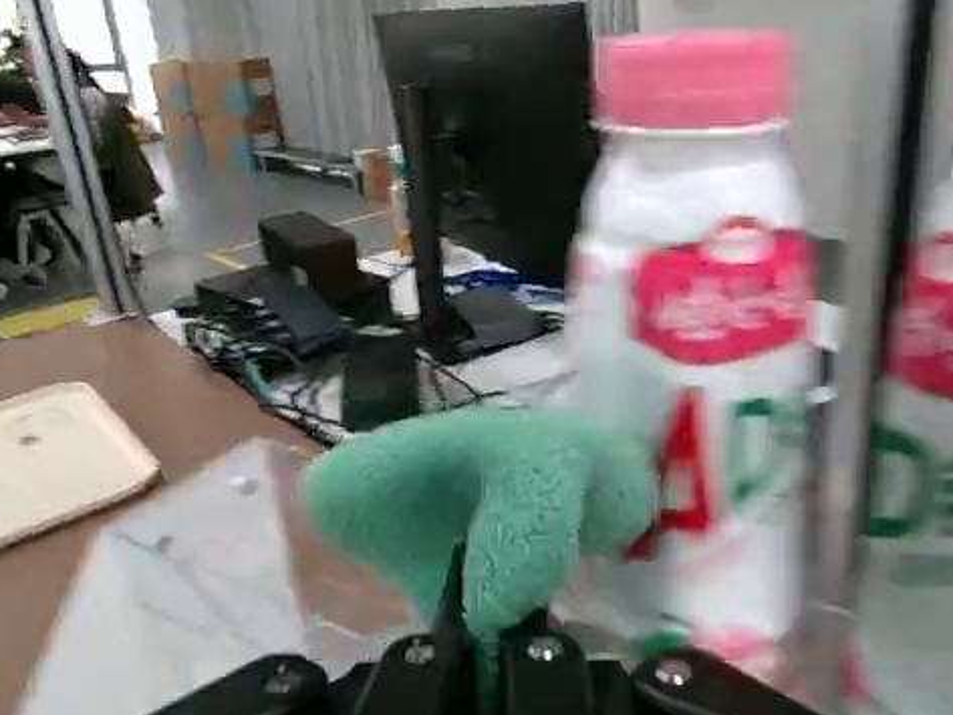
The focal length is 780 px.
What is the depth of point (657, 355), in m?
0.164
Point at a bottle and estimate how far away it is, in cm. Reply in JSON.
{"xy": [690, 295], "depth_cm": 15.9}
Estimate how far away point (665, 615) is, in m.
0.184
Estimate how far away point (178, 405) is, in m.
0.878
